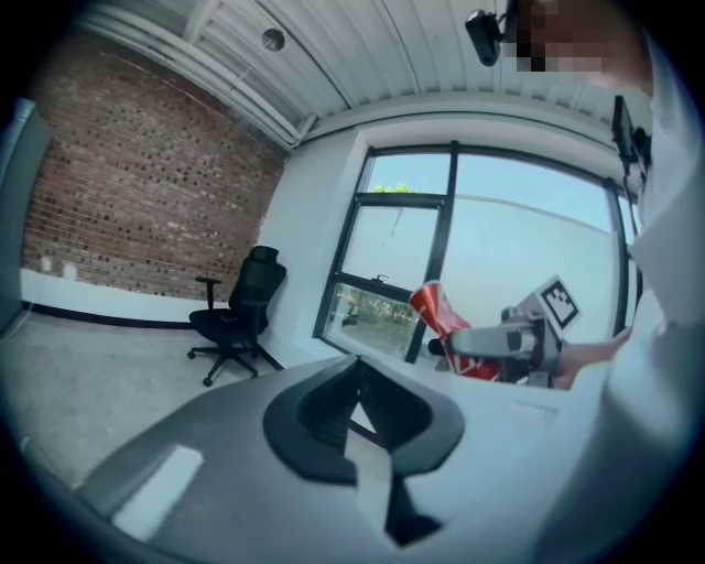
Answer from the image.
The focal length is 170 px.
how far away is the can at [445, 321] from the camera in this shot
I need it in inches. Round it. Approximately 7 in.
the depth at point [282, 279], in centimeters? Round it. Approximately 143 cm.
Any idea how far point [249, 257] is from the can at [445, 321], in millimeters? Approximately 1699 mm.
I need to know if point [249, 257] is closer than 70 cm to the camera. Nope.
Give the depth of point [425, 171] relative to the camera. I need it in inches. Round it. Approximately 52 in.
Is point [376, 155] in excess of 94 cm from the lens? Yep.
